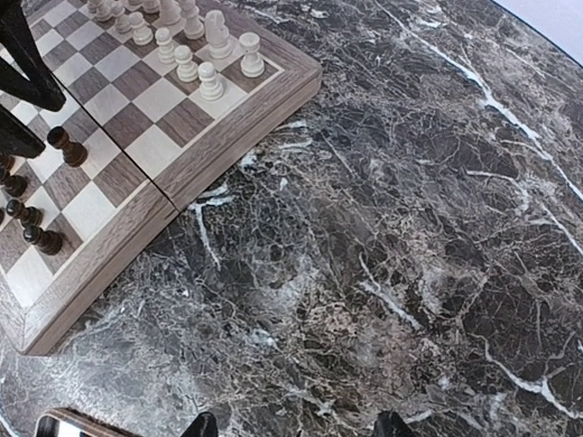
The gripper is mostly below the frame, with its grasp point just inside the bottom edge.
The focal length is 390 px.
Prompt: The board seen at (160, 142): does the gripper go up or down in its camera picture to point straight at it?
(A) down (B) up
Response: (B) up

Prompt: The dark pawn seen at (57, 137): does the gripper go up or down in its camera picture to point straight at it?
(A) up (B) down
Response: (A) up

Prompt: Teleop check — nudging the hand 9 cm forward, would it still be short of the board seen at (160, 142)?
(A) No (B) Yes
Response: (B) Yes

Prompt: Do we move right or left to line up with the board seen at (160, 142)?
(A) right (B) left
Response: (B) left

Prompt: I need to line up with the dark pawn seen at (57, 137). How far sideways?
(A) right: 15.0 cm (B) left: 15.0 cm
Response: (B) left: 15.0 cm

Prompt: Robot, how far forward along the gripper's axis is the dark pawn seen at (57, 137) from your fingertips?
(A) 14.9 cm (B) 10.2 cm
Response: (A) 14.9 cm

